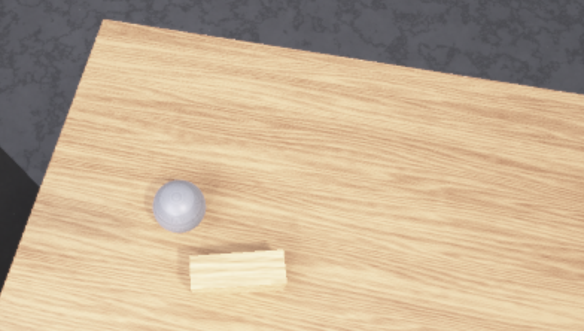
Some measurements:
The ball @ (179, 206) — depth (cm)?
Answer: Approximately 35.8 cm.
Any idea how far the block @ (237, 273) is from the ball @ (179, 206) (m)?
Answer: Approximately 0.066 m.
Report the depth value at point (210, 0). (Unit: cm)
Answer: Approximately 152.7 cm.
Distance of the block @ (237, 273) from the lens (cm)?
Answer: Approximately 35.3 cm.
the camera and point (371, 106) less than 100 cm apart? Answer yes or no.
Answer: Yes.
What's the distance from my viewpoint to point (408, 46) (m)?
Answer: Approximately 1.526 m.
